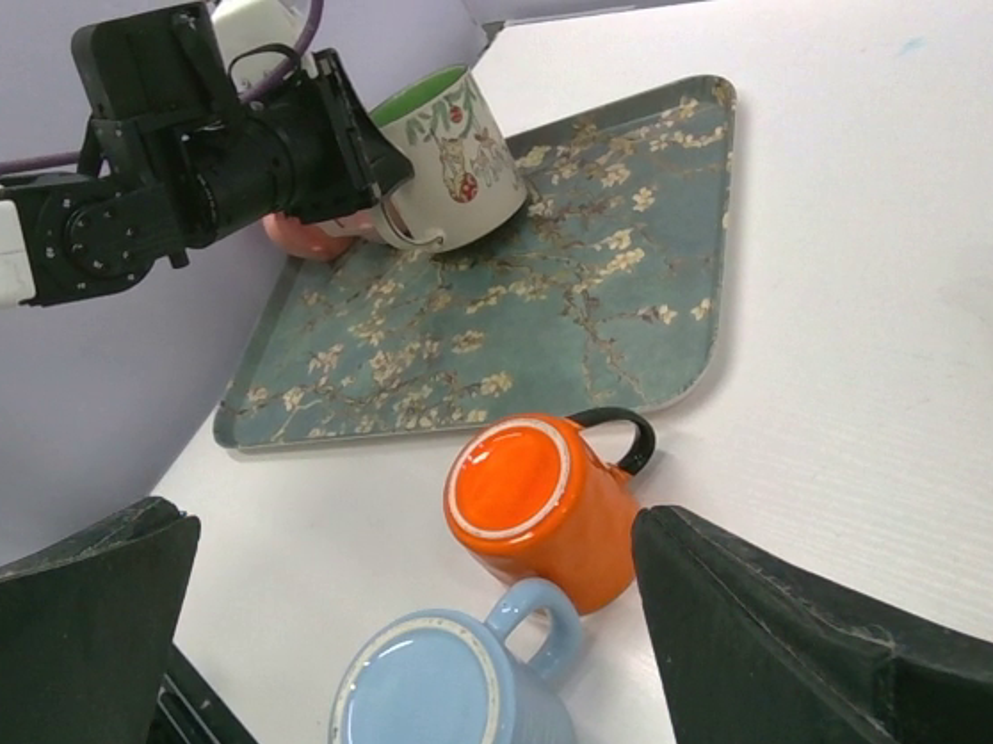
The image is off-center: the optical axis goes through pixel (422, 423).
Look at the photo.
Operator: I'm trying to figure out where the orange mug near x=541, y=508 is compared to the tips of the gripper fingers. Can you give me x, y, z in centimeters? The axes follow the camera: x forward, y left, z up.
Robot: (22.2, -6.0, -2.3)
